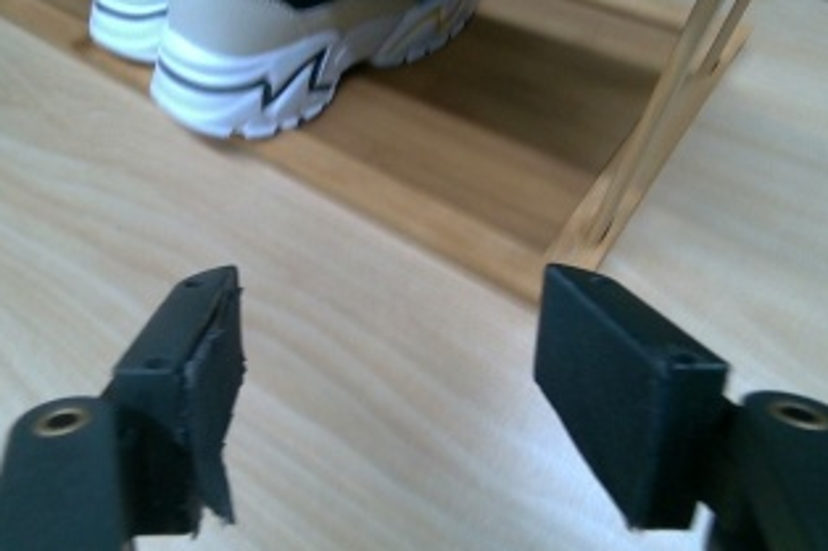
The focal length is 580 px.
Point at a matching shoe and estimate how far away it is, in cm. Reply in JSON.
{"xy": [283, 17], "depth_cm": 25.6}
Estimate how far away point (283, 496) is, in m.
0.196
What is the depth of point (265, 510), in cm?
19.4
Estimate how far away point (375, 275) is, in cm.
24.6
